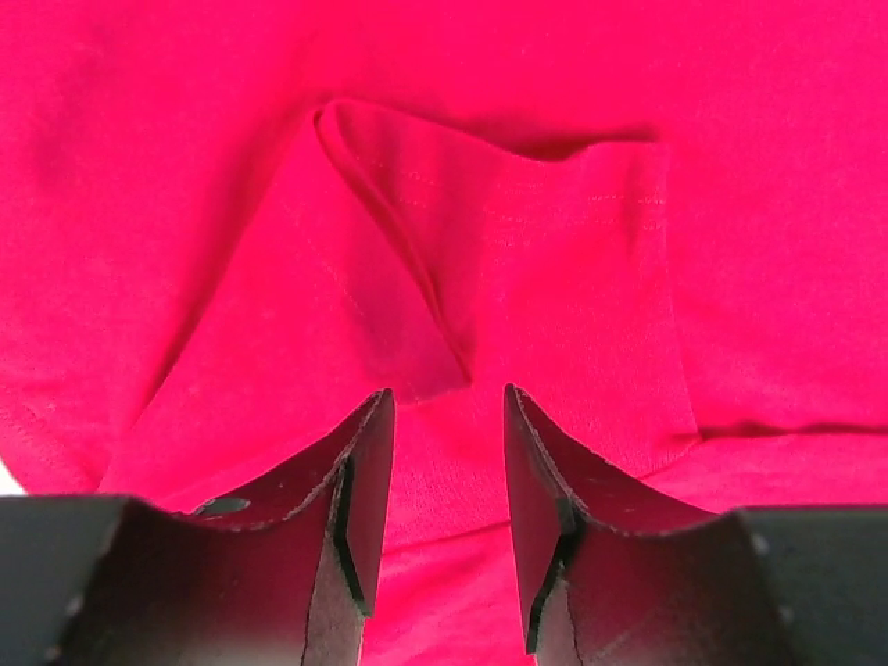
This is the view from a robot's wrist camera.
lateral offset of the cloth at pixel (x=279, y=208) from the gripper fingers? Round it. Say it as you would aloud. Left: four centimetres.
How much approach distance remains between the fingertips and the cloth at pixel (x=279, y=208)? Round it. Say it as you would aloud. Four centimetres.
